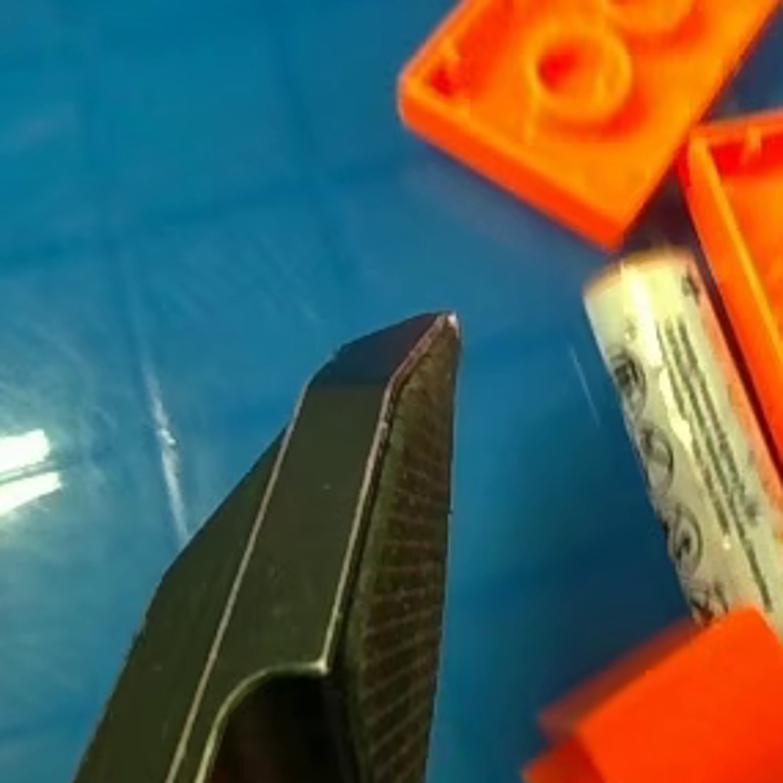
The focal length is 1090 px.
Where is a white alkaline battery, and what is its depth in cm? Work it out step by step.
Location: (718, 493)
Edges: (653, 496), (766, 455)
Apparent size = sqrt((766 - 653)^2 + (496 - 455)^2) = 120 px
Actual size ≈ 1.4 cm
Distance = focal length * actual size / apparent size = 1090 * 1.4 / 120 = 12.7 cm
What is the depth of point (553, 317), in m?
0.13
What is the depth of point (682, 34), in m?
0.14
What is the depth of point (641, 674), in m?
0.10
